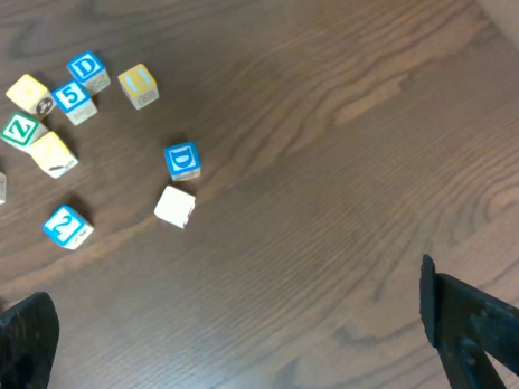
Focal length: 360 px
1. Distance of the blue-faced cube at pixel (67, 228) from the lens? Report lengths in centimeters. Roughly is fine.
34 centimeters
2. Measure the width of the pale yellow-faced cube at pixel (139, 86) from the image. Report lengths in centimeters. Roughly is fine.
3 centimeters
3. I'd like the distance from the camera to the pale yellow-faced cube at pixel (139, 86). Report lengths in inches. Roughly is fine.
15 inches
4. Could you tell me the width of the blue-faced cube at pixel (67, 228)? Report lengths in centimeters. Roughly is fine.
4 centimeters
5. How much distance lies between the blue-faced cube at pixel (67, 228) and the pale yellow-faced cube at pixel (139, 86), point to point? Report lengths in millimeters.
165 millimeters
